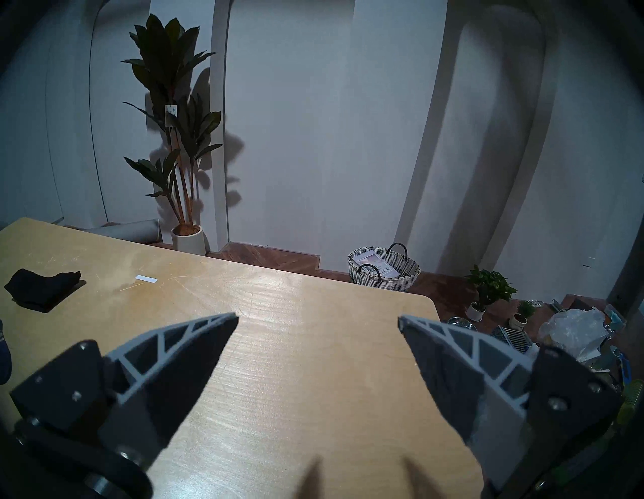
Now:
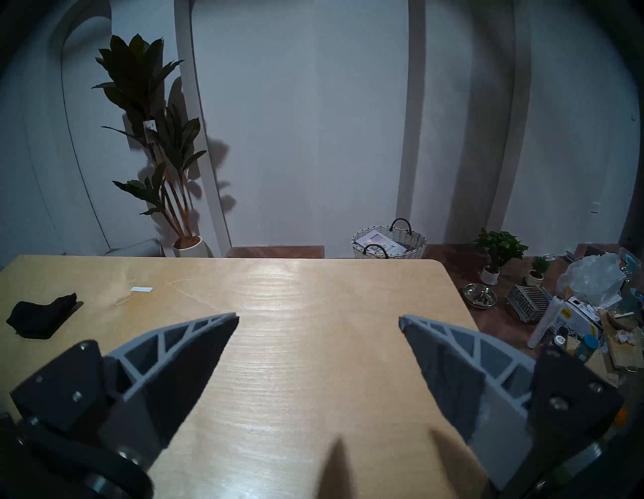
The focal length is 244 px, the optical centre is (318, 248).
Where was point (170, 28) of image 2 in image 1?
[208, 18]
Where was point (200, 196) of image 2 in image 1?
[208, 187]
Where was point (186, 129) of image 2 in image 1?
[206, 120]
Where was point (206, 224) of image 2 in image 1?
[208, 216]
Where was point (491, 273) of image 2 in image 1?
[477, 310]
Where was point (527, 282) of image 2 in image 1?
[510, 324]
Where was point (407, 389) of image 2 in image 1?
[386, 416]
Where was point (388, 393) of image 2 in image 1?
[369, 417]
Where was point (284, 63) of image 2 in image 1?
[313, 74]
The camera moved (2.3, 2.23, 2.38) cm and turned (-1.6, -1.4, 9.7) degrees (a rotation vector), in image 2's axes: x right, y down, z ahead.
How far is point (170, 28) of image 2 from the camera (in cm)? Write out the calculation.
In image 1: (208, 18)
Lens distortion: too large to triangulate
Estimated depth ≈ 110.4 cm
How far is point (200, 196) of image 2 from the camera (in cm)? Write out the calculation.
In image 1: (208, 187)
Lens distortion: small
Without the rotation = (208, 187) rotated by (1.6, 1.4, -9.7) degrees = (205, 199)
Disparity in x = 205 - 200 = 5 px, too small to triangulate
Estimated depth ≈ 165.4 cm
